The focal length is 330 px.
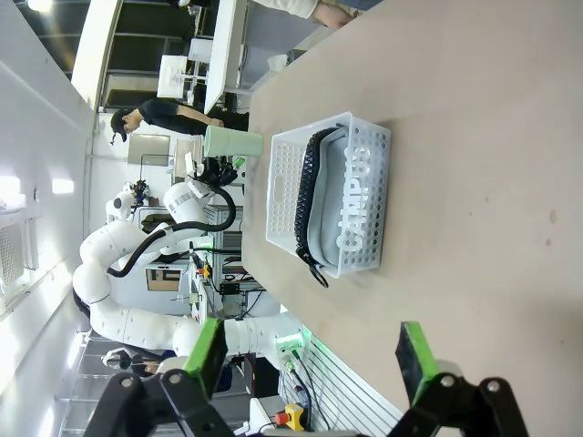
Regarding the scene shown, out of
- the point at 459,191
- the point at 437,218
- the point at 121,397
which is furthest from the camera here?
the point at 437,218

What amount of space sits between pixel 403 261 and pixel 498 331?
16.3 centimetres

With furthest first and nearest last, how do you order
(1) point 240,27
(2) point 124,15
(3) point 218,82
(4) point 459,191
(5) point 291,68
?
1. (2) point 124,15
2. (3) point 218,82
3. (1) point 240,27
4. (5) point 291,68
5. (4) point 459,191

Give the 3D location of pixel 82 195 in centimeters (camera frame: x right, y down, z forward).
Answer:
(-334.5, -48.0, 452.8)

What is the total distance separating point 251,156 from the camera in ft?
3.142

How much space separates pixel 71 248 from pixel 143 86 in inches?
134.30

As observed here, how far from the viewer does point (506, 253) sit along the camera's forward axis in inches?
10.55

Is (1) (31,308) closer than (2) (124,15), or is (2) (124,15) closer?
(1) (31,308)

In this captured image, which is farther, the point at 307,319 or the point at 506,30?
the point at 307,319

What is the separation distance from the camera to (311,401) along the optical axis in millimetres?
910

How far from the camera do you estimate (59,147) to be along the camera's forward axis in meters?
3.421

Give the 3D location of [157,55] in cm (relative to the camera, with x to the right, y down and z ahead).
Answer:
(-255.6, -321.6, 533.7)

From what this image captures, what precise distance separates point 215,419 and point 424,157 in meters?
0.368

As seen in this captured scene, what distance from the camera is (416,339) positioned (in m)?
0.114

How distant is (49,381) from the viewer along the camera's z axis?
2652 mm

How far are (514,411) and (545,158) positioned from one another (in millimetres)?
249

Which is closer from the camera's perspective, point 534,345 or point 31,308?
point 534,345

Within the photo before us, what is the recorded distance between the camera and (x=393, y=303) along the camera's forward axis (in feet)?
1.389

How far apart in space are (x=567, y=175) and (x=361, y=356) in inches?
15.38

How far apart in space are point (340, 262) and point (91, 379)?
172.83 inches

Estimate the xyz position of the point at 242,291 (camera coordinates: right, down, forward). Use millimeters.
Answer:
(-366, 496, 2409)

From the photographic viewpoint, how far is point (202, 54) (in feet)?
15.762

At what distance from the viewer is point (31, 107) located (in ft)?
7.973
